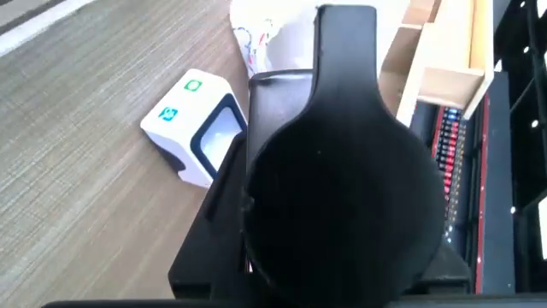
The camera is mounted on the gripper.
1. Tell me the distance between the camera and point (152,27). Answer in inches.
10.8in
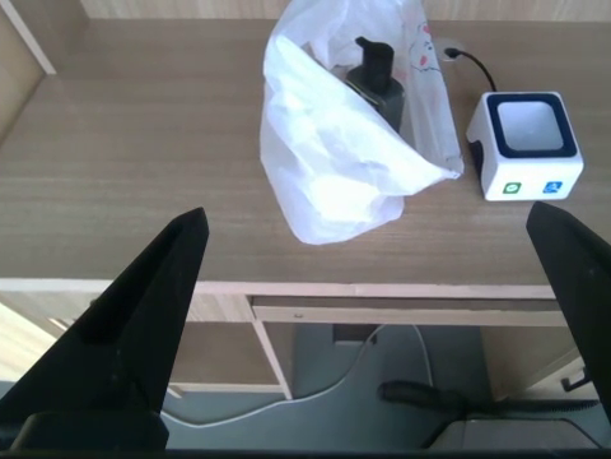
2. Tell me the distance between the camera and the scanner at (531,144). Answer in inches.
17.1in
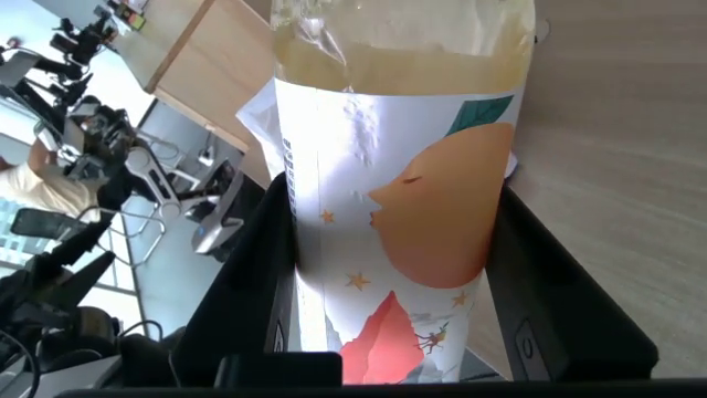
3. Tell me the distance between the camera and point (197,154). Answer in inches.
124.5in
